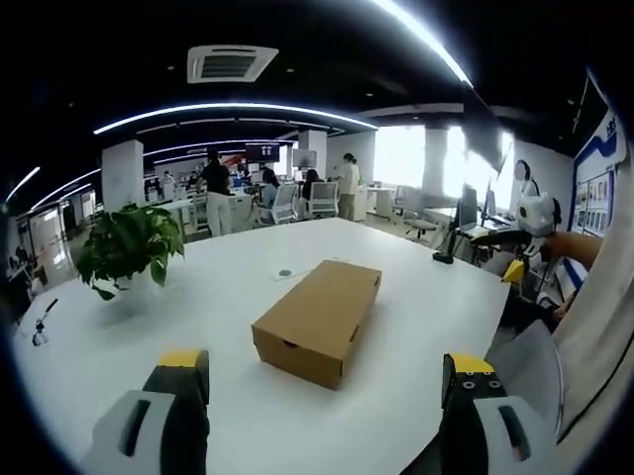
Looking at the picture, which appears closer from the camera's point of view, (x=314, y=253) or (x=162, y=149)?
(x=314, y=253)

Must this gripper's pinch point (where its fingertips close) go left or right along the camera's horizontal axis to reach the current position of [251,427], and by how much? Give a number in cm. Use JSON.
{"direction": "left", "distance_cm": 10.9}

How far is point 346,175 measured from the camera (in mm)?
3574

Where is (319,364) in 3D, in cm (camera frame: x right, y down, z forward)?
(-1.1, 15.5, 27.8)

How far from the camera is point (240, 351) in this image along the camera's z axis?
1.184 ft

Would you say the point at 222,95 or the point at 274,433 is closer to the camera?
the point at 274,433

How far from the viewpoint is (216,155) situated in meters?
2.266

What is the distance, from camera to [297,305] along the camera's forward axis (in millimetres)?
367

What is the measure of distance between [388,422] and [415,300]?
367 mm

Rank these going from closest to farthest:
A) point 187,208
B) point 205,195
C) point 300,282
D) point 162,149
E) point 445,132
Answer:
point 300,282 < point 205,195 < point 187,208 < point 445,132 < point 162,149

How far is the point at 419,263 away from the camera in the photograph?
2.529 ft

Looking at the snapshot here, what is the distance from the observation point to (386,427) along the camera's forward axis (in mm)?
225

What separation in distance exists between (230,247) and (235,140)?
614.7 centimetres

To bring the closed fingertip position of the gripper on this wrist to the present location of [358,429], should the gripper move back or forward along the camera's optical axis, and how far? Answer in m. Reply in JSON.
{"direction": "forward", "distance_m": 0.102}

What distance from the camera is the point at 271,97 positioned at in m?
3.134

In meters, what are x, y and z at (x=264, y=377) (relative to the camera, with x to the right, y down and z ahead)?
(-0.108, 0.209, 0.312)

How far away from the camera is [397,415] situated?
24.4 centimetres

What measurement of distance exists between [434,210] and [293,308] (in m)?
2.323

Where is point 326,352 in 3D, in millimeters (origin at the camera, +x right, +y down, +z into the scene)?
(0, 130, 268)

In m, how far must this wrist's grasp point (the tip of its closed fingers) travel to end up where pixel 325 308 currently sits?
0.241

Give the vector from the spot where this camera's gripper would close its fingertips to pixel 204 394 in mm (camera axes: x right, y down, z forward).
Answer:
(-54, 13, -55)

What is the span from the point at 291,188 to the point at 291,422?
2.850 metres

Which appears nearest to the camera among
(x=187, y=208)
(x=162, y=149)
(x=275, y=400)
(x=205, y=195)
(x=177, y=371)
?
(x=177, y=371)

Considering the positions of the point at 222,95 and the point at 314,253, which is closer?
the point at 314,253

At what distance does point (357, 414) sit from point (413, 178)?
503.3 cm

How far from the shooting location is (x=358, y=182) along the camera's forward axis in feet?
13.364

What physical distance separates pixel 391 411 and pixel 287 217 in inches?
112.29
